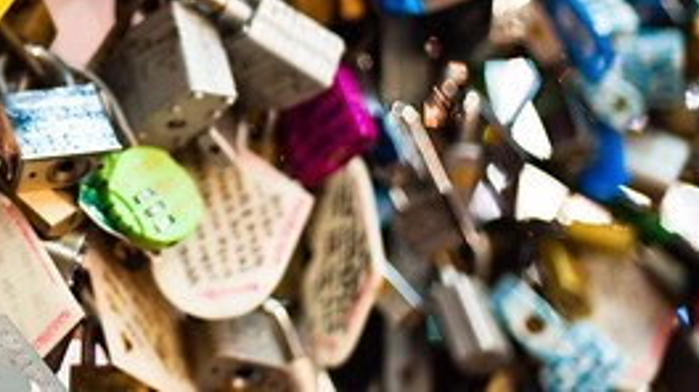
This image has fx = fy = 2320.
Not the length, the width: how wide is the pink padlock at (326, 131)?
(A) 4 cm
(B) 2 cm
(A)
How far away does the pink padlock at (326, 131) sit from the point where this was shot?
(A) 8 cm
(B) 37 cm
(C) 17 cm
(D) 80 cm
(D)
